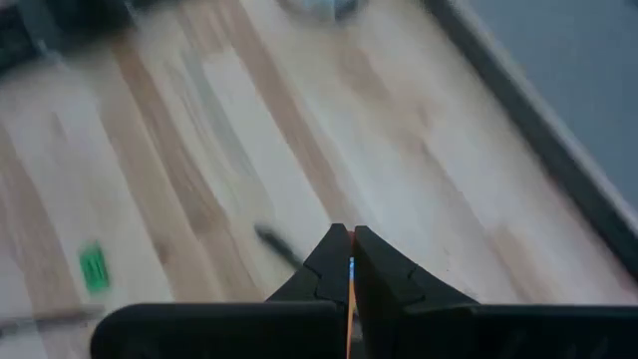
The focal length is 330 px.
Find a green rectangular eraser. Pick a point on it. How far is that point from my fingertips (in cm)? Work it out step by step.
Where the fingertips would meet: pixel (351, 236), depth ≈ 10.9 cm
Green rectangular eraser: pixel (92, 255), depth ≈ 33.9 cm
Forward = object depth - fingertip depth = 33.9 - 10.9 = 23.0 cm
Right of the fingertips ≈ -25.1 cm
Down from the fingertips ≈ 6.0 cm
Distance = sqrt(forward^2 + right^2 + down^2) = sqrt(23.0^2 + (-25.1)^2 + 6.0^2) = 34.6 cm
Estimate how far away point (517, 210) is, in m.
0.333
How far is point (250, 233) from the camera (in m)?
0.341
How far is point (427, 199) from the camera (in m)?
0.341
